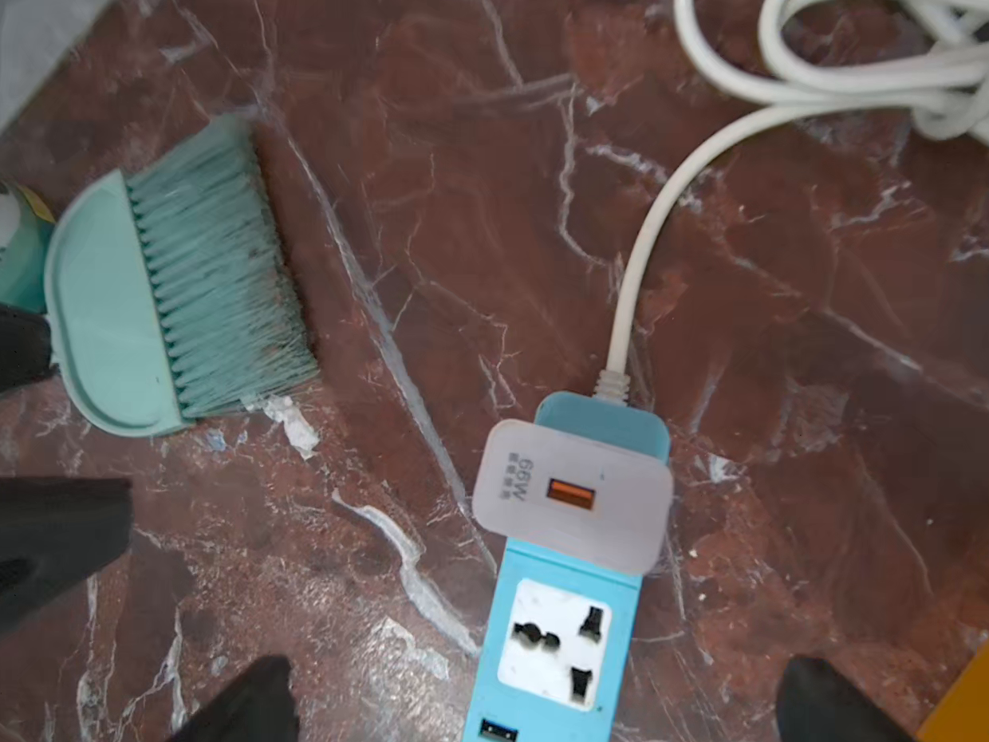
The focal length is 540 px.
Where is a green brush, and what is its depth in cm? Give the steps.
Location: (168, 287)
Edges: (132, 176), (202, 418)
Size in pixels = √((202 - 132)² + (418 - 176)²) = 252 px
Physical size ≈ 11.5 cm
Depth = focal length × physical size / size in pixels = 540 × 11.5 / 252 = 24.6 cm
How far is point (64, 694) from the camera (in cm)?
23.7
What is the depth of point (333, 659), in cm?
22.4
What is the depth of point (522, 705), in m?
0.184
